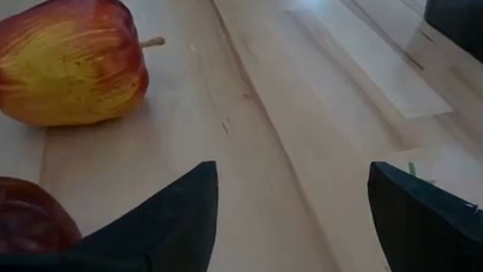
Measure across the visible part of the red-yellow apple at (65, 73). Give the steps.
Actual size ~ 7.1 cm
Edge pixels: (47, 0), (79, 125)
Size in the image = sqrt((79 - 47)**2 + (125 - 0)**2) = 129 px
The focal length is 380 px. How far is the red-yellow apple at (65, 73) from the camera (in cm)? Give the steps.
Distance from the camera = focal length * actual size / size in the image = 380 * 7.1 / 129 = 20.9 cm
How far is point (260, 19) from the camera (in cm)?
35.5
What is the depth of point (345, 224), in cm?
19.1
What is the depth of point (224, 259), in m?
0.172
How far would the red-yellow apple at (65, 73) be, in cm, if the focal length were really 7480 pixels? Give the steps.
Distance from the camera = focal length * actual size / size in the image = 7480 * 7.1 / 129 = 411.7 cm
